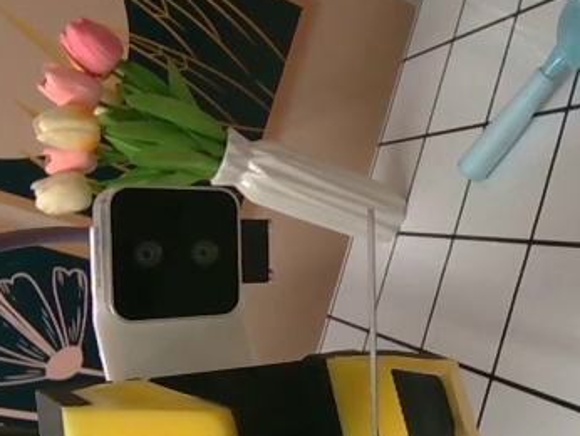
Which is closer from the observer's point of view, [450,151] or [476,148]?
[476,148]

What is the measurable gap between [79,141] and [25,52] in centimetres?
22.6

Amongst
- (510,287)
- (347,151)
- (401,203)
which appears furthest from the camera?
(347,151)

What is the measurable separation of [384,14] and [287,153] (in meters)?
0.315

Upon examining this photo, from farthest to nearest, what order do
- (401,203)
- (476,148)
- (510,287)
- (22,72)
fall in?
(22,72)
(401,203)
(476,148)
(510,287)

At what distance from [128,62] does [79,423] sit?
1.553 feet

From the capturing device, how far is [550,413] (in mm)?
387

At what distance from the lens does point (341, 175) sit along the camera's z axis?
63.1 cm

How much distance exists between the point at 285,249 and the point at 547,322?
1.344 feet

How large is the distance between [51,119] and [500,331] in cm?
37.7

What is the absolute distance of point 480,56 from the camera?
60.9cm

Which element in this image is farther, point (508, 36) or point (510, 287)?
point (508, 36)

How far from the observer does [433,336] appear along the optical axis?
0.534m

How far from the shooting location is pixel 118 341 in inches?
8.34

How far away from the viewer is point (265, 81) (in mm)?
795

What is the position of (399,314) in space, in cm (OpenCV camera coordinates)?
(10.1, 8.9, 59.8)

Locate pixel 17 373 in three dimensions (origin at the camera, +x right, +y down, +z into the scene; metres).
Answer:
(-0.281, 0.162, 0.704)

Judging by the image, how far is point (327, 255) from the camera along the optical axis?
79.1cm

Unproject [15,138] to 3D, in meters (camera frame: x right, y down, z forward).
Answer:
(-0.275, -0.078, 0.715)

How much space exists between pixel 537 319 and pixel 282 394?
0.276 metres

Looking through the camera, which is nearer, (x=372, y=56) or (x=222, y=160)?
(x=222, y=160)

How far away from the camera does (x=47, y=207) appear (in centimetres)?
57.6

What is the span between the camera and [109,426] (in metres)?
0.132
